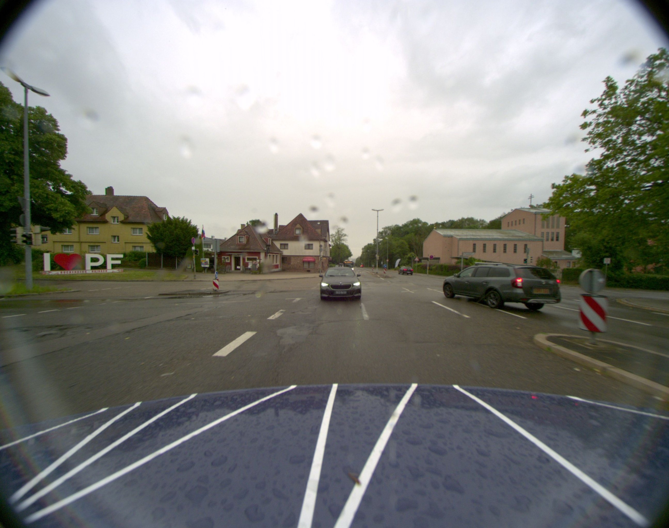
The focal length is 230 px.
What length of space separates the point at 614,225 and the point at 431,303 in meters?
10.9

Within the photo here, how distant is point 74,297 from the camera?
38.1 feet

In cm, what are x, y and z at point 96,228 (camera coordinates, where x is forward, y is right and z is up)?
(3438, -3498, 552)

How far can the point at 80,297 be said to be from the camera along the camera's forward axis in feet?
38.6

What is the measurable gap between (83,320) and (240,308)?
175 inches

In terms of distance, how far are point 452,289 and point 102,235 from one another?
46091 millimetres

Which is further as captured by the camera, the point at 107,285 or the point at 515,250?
the point at 515,250

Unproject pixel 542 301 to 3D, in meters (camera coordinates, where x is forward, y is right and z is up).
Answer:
(7.04, 6.20, -1.05)

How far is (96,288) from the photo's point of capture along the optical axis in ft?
49.5

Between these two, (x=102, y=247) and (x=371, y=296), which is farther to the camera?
(x=102, y=247)

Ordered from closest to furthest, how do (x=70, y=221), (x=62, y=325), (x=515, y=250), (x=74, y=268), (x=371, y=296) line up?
(x=62, y=325) → (x=371, y=296) → (x=74, y=268) → (x=70, y=221) → (x=515, y=250)

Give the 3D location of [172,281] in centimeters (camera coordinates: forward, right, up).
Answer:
(2075, -1444, -132)

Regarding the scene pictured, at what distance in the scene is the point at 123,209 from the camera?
3504 cm

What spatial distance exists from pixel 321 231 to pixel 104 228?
3303 cm

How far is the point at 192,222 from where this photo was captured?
3025cm

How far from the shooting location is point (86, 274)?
20.1 m

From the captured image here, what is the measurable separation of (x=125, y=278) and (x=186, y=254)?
9.12 meters

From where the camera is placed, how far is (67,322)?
691cm

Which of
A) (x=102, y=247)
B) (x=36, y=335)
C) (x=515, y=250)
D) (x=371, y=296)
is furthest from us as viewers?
(x=515, y=250)

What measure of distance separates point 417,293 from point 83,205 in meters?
34.2

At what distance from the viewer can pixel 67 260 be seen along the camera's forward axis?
66.1 ft

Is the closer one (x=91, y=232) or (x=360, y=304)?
(x=360, y=304)

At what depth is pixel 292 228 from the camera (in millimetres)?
45340
